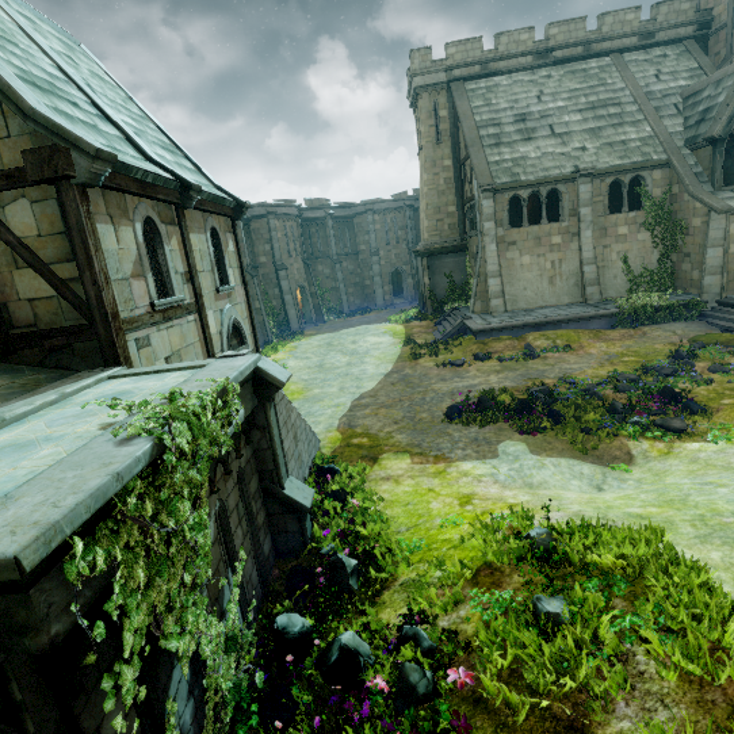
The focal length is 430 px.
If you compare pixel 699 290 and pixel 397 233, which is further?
pixel 397 233

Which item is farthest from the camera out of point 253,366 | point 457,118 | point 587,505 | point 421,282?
point 421,282

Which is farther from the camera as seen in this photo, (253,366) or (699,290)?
(699,290)

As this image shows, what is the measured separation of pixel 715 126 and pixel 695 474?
65.1 feet

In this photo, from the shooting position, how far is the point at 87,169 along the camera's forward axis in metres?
7.07

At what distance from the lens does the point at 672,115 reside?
23615 millimetres

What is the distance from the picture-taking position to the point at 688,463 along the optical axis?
9.48 m

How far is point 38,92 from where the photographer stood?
7857mm

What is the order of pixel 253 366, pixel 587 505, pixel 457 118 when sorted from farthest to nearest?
pixel 457 118 → pixel 587 505 → pixel 253 366

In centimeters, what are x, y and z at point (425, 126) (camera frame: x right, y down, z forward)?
(369, -1537, 2761)

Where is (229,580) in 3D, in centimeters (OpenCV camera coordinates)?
(-199, 306, 621)

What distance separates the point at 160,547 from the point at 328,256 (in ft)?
128

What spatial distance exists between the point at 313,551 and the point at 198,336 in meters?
6.50

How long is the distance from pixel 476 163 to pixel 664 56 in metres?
13.6

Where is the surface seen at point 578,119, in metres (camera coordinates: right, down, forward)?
(11.66, -13.70, 24.29)

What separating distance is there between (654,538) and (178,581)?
20.0 feet

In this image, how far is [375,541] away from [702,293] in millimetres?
21204

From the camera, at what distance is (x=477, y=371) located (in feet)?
59.9

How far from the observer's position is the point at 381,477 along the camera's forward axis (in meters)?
10.6

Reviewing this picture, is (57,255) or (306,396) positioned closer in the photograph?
(57,255)

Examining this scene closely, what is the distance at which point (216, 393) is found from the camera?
18.1 feet

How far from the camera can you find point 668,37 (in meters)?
25.9

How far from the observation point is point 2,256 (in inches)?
302
